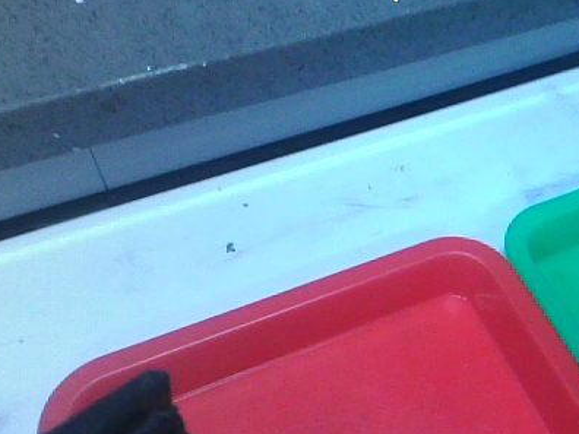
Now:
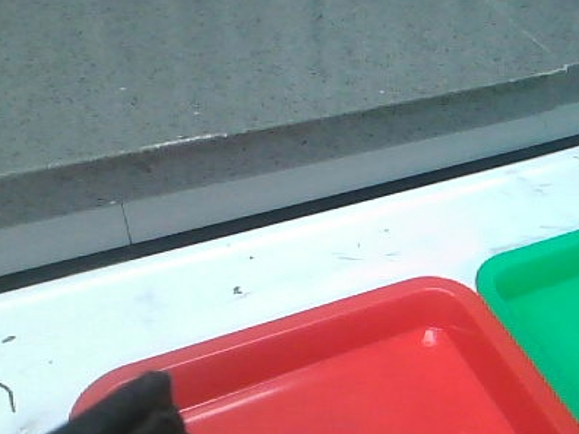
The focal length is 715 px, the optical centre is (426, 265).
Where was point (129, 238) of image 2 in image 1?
[104, 184]
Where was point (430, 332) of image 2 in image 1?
[452, 301]
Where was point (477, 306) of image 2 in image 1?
[505, 273]
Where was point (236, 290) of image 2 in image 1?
[229, 247]
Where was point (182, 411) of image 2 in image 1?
[177, 404]
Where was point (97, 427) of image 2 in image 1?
on the gripper
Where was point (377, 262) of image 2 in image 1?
[392, 208]
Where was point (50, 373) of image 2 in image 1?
[20, 353]
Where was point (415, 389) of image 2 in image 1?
[435, 372]
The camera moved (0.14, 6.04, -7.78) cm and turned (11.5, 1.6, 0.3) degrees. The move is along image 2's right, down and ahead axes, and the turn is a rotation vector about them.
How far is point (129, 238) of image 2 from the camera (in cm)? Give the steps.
In image 1: (104, 184)
Lens distortion: small
With the camera's turn undone = (104, 184) rotated by (-11.5, -1.6, -0.3) degrees = (80, 330)
Disparity in y = 330 - 238 = 92 px
Pixels from centre = 330 - 265 = 65 px
Depth = (focal length * move down - pixels from centre * move ahead) / disparity = (715 * 6.04 - 65 * (-7.78)) / 92 = (4318.6 - (-505.7)) / 92 = 4824.3 / 92 = 52.4 cm
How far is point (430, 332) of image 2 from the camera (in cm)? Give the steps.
In image 1: (452, 301)
Lens distortion: small
With the camera's turn undone = (452, 301) rotated by (-11.5, -1.6, -0.3) degrees = (433, 448)
Disparity in y = 448 - 332 = 116 px
Pixels from centre = 448 - 265 = 183 px
Depth = (focal length * move down - pixels from centre * move ahead) / disparity = (715 * 6.04 - 183 * (-7.78)) / 116 = (4318.6 - (-1423.74)) / 116 = 5742.34 / 116 = 49.5 cm
